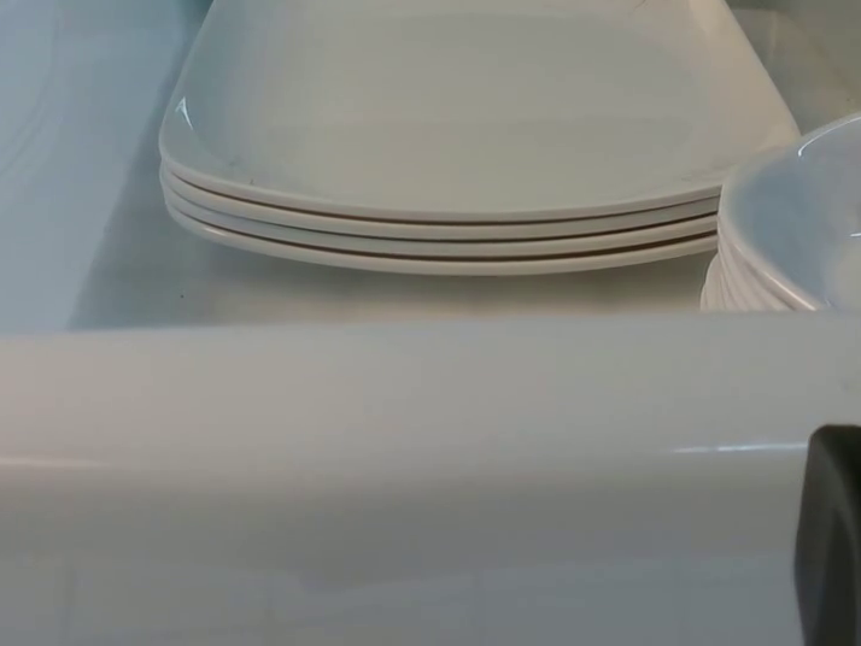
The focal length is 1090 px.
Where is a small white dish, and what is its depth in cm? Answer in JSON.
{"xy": [534, 87], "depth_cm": 46.2}
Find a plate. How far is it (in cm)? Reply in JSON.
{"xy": [690, 246], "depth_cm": 36.8}
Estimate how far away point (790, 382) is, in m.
0.136
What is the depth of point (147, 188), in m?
0.444
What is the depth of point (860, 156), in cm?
33.4
